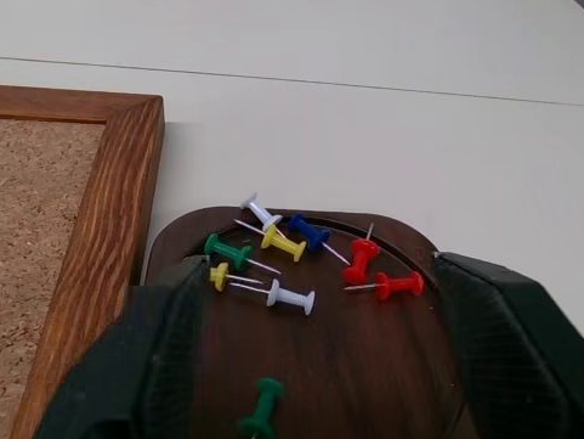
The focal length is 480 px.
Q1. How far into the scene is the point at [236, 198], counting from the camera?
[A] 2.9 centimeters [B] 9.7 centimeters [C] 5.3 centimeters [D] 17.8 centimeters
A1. [D] 17.8 centimeters

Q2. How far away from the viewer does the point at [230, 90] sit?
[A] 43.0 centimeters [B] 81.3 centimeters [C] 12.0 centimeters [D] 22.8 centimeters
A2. [D] 22.8 centimeters

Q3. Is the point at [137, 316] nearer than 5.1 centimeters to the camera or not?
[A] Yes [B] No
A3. [B] No

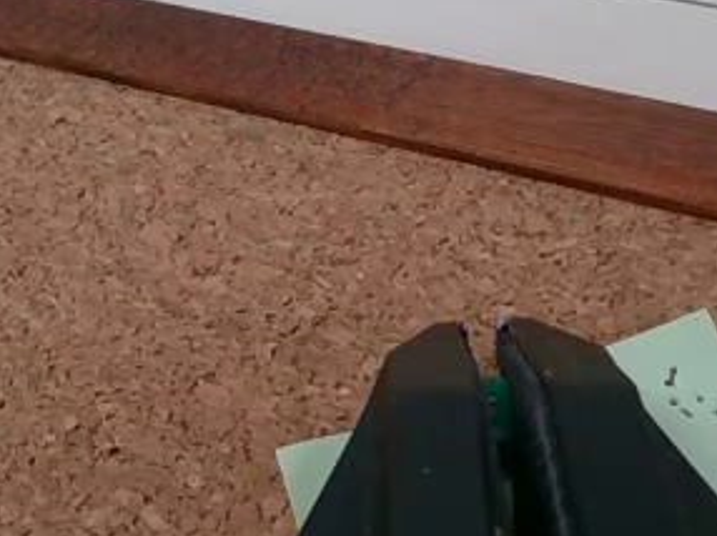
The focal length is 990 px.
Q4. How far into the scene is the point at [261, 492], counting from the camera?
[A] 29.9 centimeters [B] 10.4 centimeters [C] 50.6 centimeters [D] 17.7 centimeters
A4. [B] 10.4 centimeters

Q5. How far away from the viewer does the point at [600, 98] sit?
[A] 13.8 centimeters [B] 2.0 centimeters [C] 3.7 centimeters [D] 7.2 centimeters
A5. [A] 13.8 centimeters

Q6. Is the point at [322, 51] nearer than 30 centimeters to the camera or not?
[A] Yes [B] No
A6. [A] Yes

